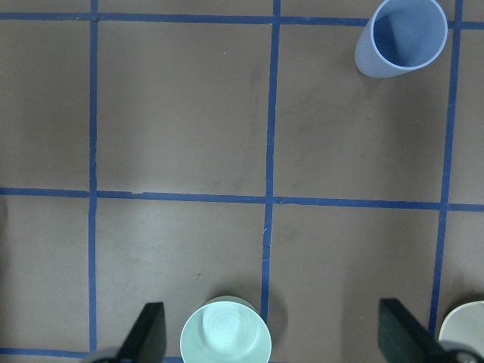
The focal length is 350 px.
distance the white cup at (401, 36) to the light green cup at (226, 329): 45 centimeters
